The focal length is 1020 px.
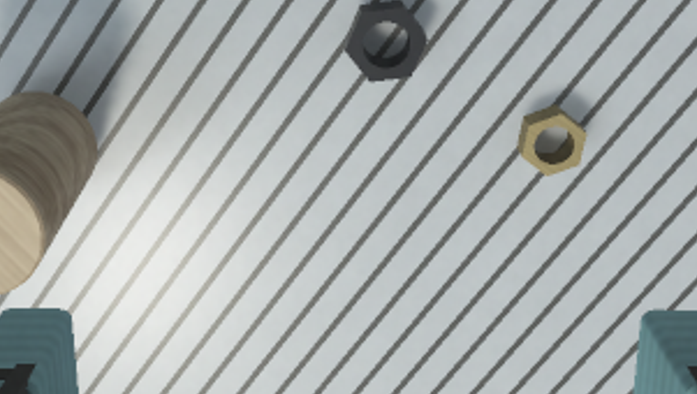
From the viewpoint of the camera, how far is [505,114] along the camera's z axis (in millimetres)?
288

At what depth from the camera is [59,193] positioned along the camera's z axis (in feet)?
0.82

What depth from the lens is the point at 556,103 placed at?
287mm

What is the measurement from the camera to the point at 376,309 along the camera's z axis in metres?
0.31

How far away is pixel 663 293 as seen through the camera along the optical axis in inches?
12.24

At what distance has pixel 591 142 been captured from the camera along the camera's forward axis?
11.48 inches

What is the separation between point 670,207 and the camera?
0.30 meters

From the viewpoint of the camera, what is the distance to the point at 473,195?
0.30 m
